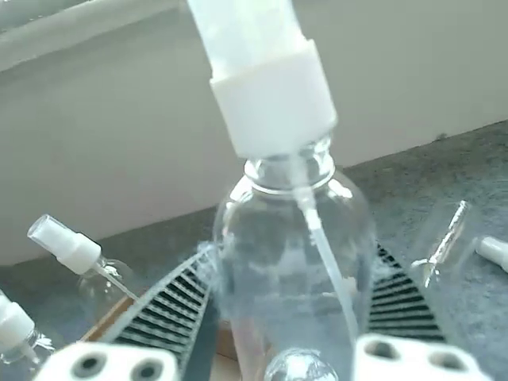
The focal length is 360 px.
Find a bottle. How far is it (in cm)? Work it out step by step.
Position in the image: (108, 281)
Opposite edges: (49, 216), (119, 302)
Size in pixels = √((119 − 49)² + (302 − 216)²) = 111 px
True size ≈ 7.6 cm
Depth = focal length × true size / size in pixels = 360 × 7.6 / 111 = 24.6 cm
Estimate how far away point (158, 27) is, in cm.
38.4
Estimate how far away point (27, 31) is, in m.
0.352
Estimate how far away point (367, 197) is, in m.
0.399
